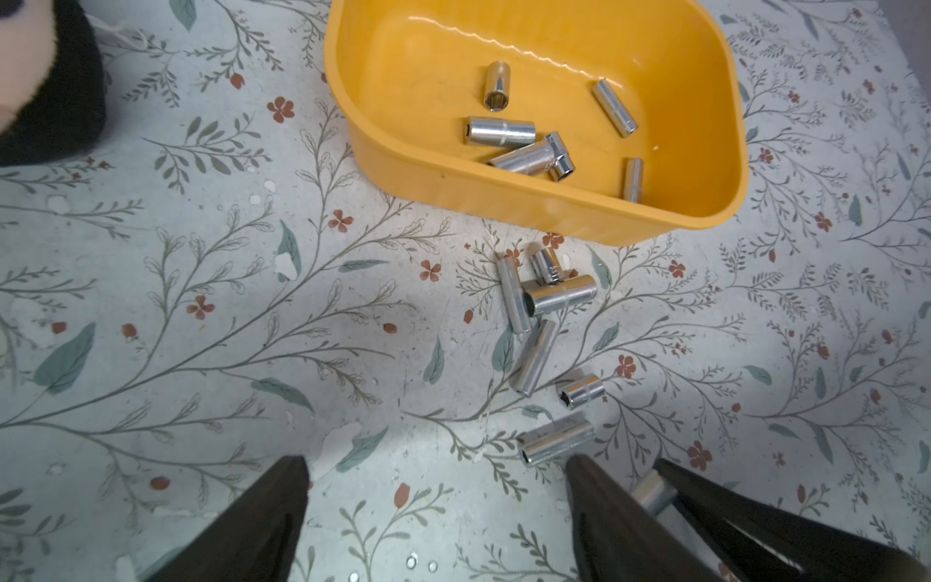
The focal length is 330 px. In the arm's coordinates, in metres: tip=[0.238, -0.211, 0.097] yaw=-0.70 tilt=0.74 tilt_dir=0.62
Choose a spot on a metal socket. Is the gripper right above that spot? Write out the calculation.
Metal socket: pixel (606, 95)
Spot straight below the gripper: (409, 425)
Offset right in the image ≈ 0.147 m
Offset up in the image ≈ 0.220 m
Image right, in the arm's axes = (cos(yaw), sin(yaw)) = (cos(-0.70), sin(-0.70)) = (0.765, -0.644)
Image up, in the arm's axes = (-sin(yaw), cos(yaw)) = (0.644, 0.765)
Move = offset right × image right + offset up × image up = 0.147 × (0.765, -0.644) + 0.220 × (0.644, 0.765) = (0.254, 0.074) m
New position = tip + move = (0.238, -0.211) + (0.254, 0.074) = (0.492, -0.137) m
Length of the move = √(0.254² + 0.074²) = 0.265 m
Lined up (within 0.02 m)? 0.265 ≥ 0.02, so no
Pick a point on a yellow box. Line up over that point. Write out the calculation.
Yellow box: pixel (412, 53)
Spot straight below the gripper: (409, 425)
Offset right in the image ≈ -0.003 m
Offset up in the image ≈ 0.234 m
Image right, in the arm's axes = (cos(yaw), sin(yaw)) = (cos(-0.70), sin(-0.70)) = (0.765, -0.644)
Image up, in the arm's axes = (-sin(yaw), cos(yaw)) = (0.644, 0.765)
Move = offset right × image right + offset up × image up = -0.003 × (0.765, -0.644) + 0.234 × (0.644, 0.765) = (0.148, 0.181) m
New position = tip + move = (0.238, -0.211) + (0.148, 0.181) = (0.386, -0.030) m
Length of the move = √(0.148² + 0.181²) = 0.234 m
Lined up to begin with (within 0.02 m)? 0.234 ≥ 0.02, so no
